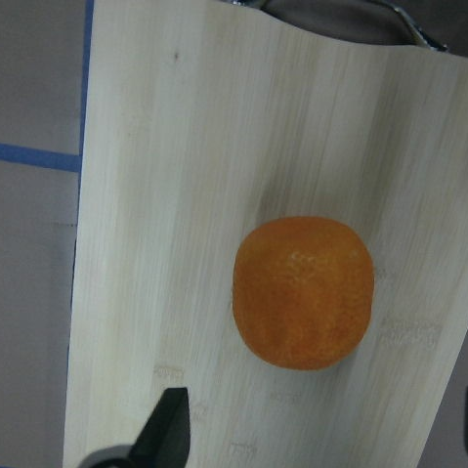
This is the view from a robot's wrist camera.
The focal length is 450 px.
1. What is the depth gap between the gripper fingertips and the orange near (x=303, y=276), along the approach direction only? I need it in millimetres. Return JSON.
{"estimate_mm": 44}
